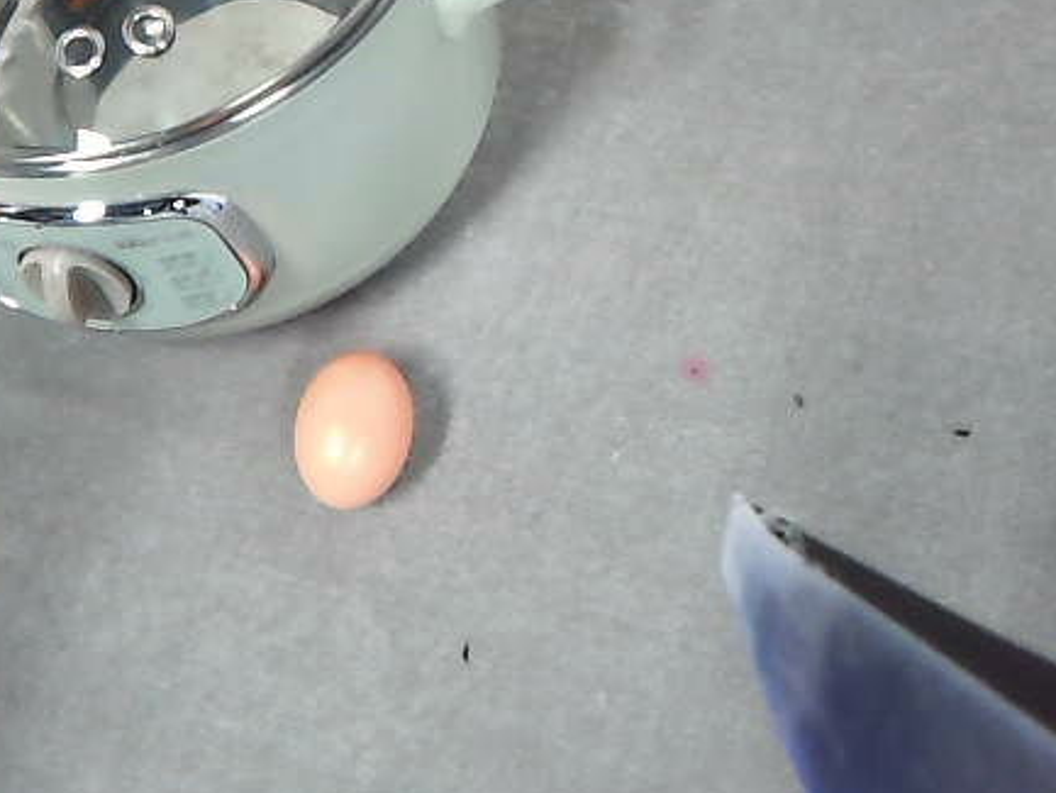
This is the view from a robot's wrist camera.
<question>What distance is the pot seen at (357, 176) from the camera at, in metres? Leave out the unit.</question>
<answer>0.376</answer>
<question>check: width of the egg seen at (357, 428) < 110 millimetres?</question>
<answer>Yes.</answer>
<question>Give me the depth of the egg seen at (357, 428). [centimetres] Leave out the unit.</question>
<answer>38.3</answer>
